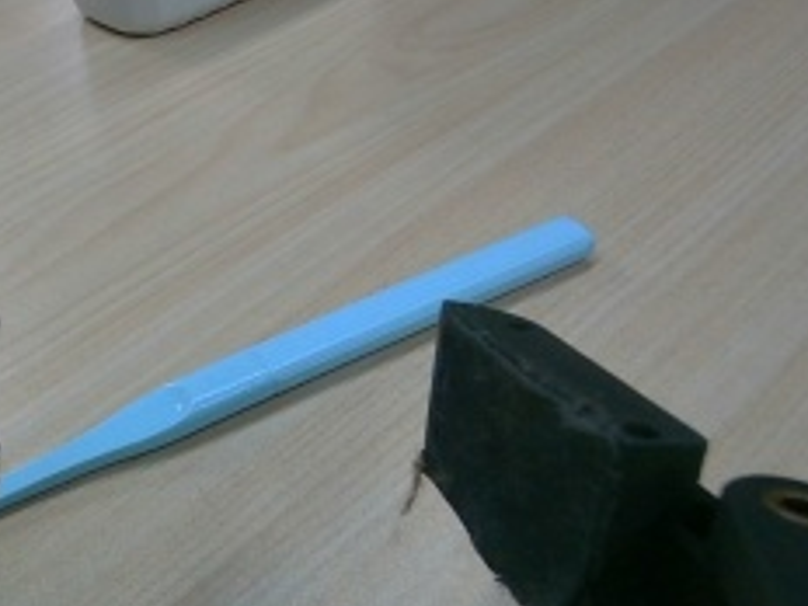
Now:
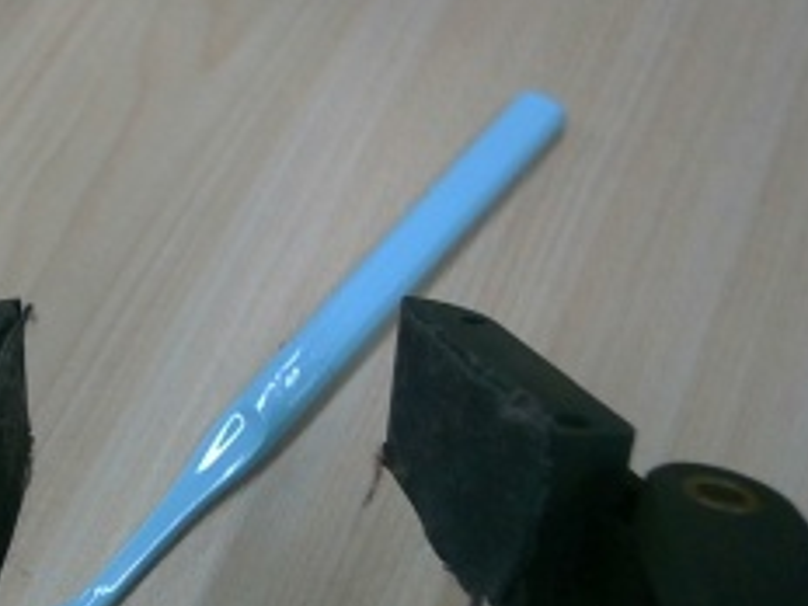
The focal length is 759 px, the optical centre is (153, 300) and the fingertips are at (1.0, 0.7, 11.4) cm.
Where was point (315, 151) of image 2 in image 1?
[350, 223]
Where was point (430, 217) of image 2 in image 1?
[432, 285]
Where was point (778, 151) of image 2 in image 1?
out of view
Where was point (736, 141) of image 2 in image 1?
[774, 311]
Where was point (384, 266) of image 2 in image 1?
[376, 308]
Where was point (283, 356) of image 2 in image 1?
[245, 357]
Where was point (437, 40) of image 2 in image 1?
[499, 172]
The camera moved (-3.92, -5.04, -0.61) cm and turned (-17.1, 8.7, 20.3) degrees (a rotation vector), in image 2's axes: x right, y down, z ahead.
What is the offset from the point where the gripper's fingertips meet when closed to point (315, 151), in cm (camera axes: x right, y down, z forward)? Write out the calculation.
Same point in image 1: (350, 223)
Lens distortion: small
With the camera's turn undone = (350, 223) rotated by (17.1, -8.7, -20.3) degrees = (162, -60)
Parallax in y = -60 - 151 = -211 px
Pixels from centre = -60 - 300 = -360 px
Depth = (focal length * move down - pixels from centre * move ahead) / parallax = (759 * (-5.04) - (-360) * (-0.61)) / (-211) = (-3825.36 - 219.6) / (-211) = -4044.96 / (-211) = 19.2 cm
Right of the camera = (x - centre x) * depth / focal length = (315 - 153) * 19.2 / 759 = 4.1 cm
Down from the camera = (y - centre y) * depth / focal length = (151 - 300) * 19.2 / 759 = -3.8 cm
From the fingertips = (right, down, depth) - fingertips = (4.1, -3.8, 19.2) - (1.0, 0.7, 11.4) = (3.1, -4.5, 7.8) cm
Between the fingers? no
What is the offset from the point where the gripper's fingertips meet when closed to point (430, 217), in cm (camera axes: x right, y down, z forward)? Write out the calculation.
Same point in image 1: (432, 285)
Lens distortion: small
With the camera's turn undone = (432, 285) rotated by (17.1, -8.7, -20.3) degrees = (260, -21)
Parallax in y = -21 - 217 = -238 px
Pixels from centre = -21 - 300 = -321 px
Depth = (focal length * move down - pixels from centre * move ahead) / parallax = (759 * (-5.04) - (-321) * (-0.61)) / (-238) = (-3825.36 - 195.81) / (-238) = -4021.17 / (-238) = 16.9 cm
Right of the camera = (x - centre x) * depth / focal length = (430 - 153) * 16.9 / 759 = 6.2 cm
Down from the camera = (y - centre y) * depth / focal length = (217 - 300) * 16.9 / 759 = -1.8 cm
From the fingertips = (right, down, depth) - fingertips = (6.2, -1.8, 16.9) - (1.0, 0.7, 11.4) = (5.2, -2.5, 5.5) cm
Between the fingers? no
